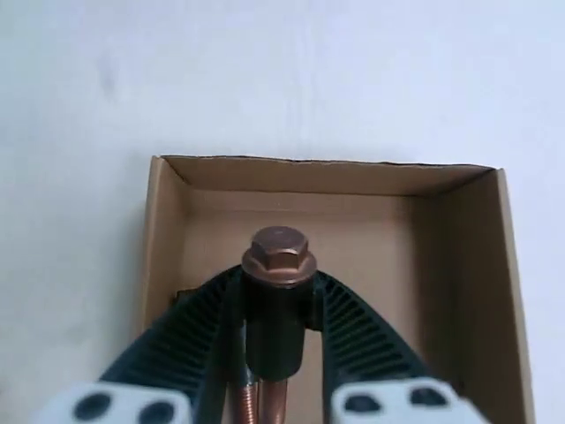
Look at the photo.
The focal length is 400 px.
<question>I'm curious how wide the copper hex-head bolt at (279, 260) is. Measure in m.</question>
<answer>approx. 0.022 m</answer>
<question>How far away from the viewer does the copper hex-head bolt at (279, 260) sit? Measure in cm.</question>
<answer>approx. 11.4 cm</answer>
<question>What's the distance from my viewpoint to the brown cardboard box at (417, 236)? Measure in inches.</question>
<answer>approx. 8.4 in</answer>
